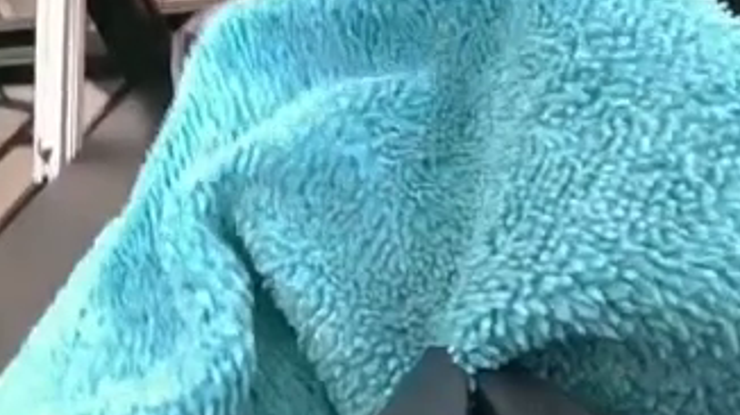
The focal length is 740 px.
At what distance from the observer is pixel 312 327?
10.9cm

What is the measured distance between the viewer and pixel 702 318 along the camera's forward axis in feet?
0.288

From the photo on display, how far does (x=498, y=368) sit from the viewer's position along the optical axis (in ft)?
0.310

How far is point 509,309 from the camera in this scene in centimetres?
9.4

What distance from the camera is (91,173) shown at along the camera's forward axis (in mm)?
430

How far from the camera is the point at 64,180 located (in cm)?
43.1

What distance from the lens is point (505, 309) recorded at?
0.094 m

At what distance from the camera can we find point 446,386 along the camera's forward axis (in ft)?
0.287
